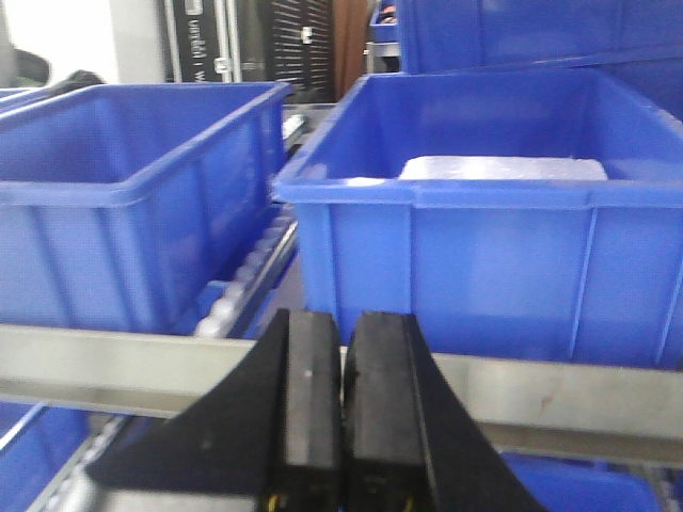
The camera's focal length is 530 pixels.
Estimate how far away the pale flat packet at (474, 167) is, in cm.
71.5
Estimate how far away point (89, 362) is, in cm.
53.8
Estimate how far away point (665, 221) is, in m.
0.40
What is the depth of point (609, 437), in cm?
45.6
